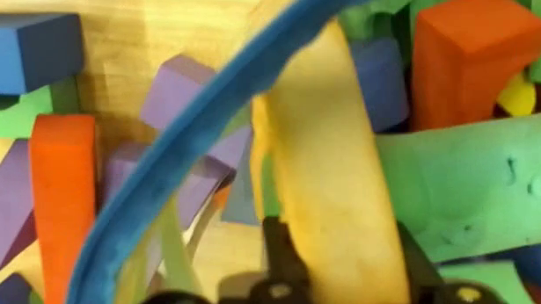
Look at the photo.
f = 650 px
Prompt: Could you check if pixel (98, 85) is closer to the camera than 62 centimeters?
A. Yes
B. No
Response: A. Yes

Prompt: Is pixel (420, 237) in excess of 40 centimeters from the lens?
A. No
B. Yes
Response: A. No

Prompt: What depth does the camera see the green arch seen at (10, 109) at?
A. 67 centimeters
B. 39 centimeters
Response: B. 39 centimeters

